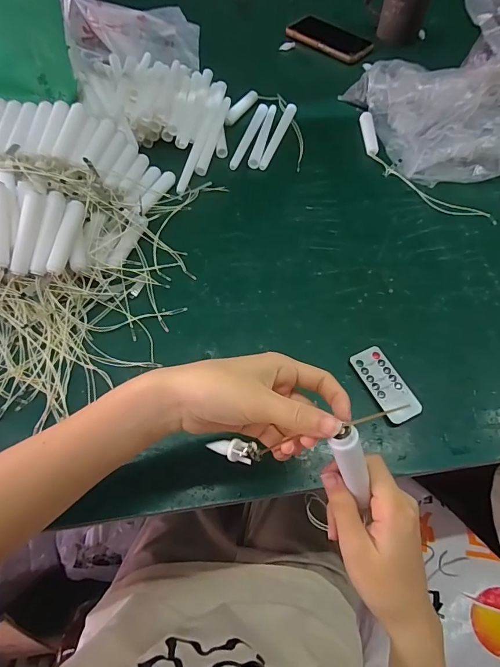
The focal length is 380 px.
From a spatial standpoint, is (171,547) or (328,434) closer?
(328,434)

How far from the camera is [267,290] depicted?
0.478 meters

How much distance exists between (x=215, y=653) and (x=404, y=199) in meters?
0.589

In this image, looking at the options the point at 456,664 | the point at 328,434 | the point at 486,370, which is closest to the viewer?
the point at 328,434

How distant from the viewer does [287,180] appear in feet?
1.896

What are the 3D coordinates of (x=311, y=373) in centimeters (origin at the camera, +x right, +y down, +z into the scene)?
(4.5, 2.9, 28.0)

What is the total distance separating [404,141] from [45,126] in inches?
20.47

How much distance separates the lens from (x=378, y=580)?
0.257 m

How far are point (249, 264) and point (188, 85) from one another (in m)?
0.363

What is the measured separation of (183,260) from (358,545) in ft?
1.213

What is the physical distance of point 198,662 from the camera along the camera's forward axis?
1.120ft

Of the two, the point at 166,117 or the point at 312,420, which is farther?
the point at 166,117

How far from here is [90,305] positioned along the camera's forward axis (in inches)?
17.82

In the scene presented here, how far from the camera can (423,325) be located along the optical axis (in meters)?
0.450

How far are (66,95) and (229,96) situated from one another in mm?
254

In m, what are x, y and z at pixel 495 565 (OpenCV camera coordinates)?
(0.364, 0.344, 0.569)

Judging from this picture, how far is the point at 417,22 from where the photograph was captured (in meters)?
0.782

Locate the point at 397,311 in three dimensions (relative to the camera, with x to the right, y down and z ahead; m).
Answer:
(0.175, -0.026, 0.457)

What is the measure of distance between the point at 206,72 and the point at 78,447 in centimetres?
67.7

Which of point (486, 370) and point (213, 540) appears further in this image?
point (213, 540)

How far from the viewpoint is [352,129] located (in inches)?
25.03

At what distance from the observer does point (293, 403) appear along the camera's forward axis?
24.3 cm

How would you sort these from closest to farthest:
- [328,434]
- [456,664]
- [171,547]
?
[328,434]
[456,664]
[171,547]
